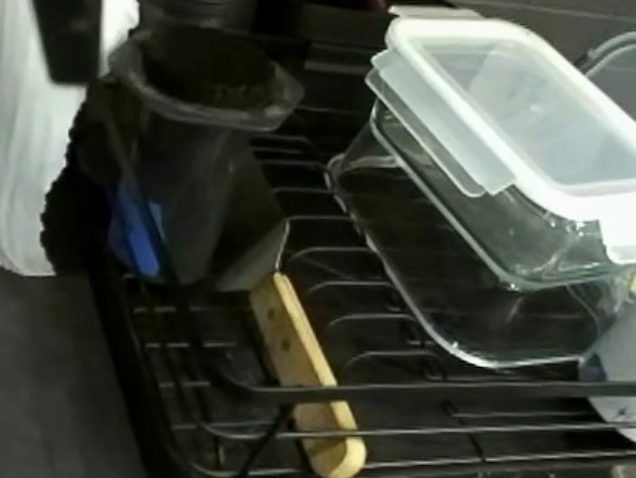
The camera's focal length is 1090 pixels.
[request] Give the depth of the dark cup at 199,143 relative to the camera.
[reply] roughly 48.6 centimeters
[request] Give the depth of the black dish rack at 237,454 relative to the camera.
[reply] roughly 49.9 centimeters
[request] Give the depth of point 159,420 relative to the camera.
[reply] roughly 48.5 centimeters
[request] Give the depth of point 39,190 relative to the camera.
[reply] roughly 50.8 centimeters
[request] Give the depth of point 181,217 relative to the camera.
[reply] roughly 50.7 centimeters
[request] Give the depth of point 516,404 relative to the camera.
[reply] roughly 58.9 centimeters
